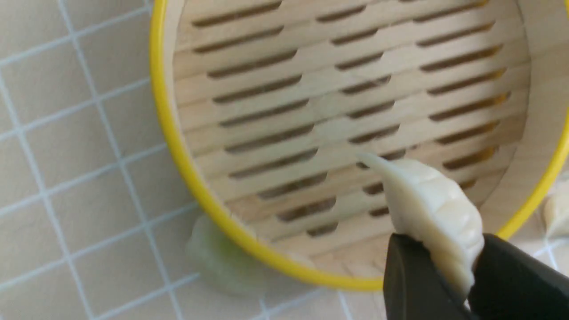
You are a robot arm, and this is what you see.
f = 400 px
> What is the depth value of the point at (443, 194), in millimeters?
114 mm
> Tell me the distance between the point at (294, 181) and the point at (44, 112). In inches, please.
6.0 in
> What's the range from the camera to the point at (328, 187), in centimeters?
22.6 cm
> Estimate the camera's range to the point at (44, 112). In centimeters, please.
23.7 cm
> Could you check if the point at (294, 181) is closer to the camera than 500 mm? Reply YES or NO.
YES
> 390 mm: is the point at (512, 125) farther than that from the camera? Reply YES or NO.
NO
